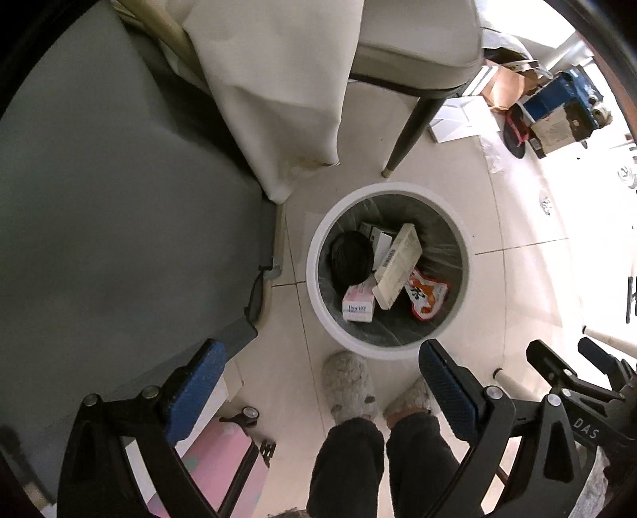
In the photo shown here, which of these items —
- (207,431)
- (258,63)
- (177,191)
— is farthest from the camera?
(207,431)

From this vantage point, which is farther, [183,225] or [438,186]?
[438,186]

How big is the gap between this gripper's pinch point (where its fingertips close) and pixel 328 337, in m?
0.485

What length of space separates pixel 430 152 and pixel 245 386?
0.831m

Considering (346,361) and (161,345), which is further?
(346,361)

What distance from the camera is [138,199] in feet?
0.544

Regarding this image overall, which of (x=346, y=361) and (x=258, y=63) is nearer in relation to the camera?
(x=258, y=63)

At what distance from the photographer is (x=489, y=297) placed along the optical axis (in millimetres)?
563

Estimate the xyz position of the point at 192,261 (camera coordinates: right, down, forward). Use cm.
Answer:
(-15.8, -0.8, 27.5)

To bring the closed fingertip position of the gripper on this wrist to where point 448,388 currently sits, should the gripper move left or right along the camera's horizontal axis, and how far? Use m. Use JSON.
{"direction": "right", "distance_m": 0.049}

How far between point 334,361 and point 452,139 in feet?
2.209

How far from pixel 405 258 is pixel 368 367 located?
0.324m

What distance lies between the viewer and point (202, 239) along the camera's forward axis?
0.288 meters

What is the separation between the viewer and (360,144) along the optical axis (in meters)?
0.565

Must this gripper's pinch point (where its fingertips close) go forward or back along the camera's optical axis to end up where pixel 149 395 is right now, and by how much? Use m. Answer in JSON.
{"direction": "back", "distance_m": 0.069}

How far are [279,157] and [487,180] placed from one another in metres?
0.570

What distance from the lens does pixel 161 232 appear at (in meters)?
0.208

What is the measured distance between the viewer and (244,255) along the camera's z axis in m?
0.444

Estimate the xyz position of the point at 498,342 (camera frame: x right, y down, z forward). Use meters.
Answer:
(0.545, 0.228, 0.568)

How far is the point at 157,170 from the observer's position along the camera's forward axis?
178 mm

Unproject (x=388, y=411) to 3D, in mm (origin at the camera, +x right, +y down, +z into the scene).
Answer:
(193, 401, 575)

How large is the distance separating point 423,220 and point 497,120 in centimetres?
59.2

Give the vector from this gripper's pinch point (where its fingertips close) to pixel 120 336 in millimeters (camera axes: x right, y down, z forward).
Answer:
(-182, 28, 29)

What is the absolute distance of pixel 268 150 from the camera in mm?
345

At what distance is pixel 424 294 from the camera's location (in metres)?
0.406

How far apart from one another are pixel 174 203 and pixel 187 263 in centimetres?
8.0

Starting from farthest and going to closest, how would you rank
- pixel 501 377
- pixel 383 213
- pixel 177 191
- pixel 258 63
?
pixel 501 377, pixel 383 213, pixel 177 191, pixel 258 63
